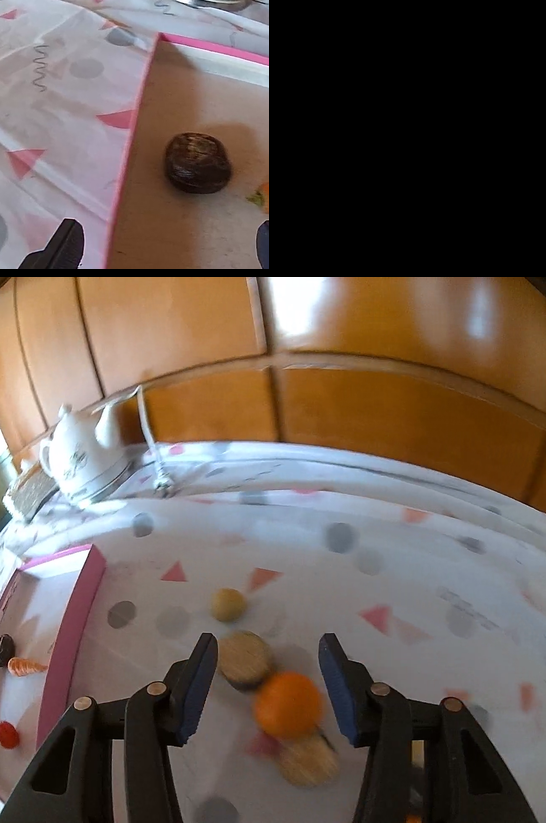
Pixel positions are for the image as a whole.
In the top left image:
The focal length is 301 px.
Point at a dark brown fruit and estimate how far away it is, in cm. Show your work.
Position in the image: (197, 163)
Edge pixels: (163, 163), (230, 163)
Span in pixels = 230 - 163 = 67 px
Real span: about 4.1 cm
Depth = focal length * real span / span in pixels = 301 * 4.1 / 67 = 18.4 cm
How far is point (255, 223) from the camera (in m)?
0.180
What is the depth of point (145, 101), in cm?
23.0
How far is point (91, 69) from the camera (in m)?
0.252
